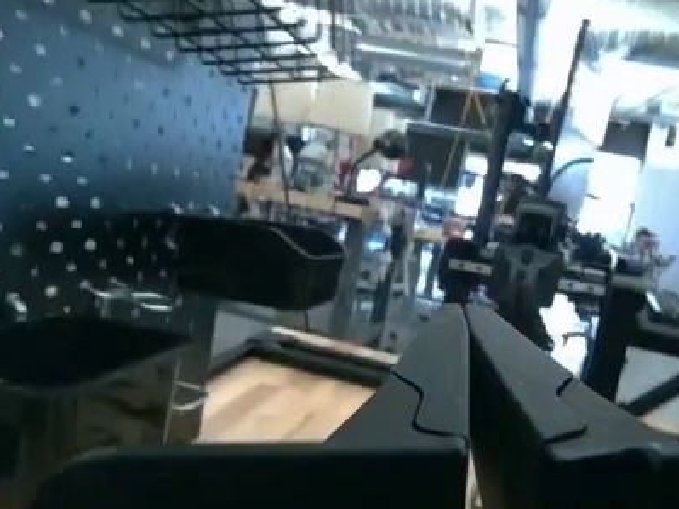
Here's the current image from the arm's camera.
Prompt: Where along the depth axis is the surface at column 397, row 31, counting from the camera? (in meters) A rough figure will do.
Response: 4.7 m

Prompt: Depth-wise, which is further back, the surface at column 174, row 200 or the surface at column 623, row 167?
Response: The surface at column 623, row 167

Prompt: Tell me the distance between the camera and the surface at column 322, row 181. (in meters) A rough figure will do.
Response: 2.3 m

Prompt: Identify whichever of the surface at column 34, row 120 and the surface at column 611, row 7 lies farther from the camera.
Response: The surface at column 611, row 7

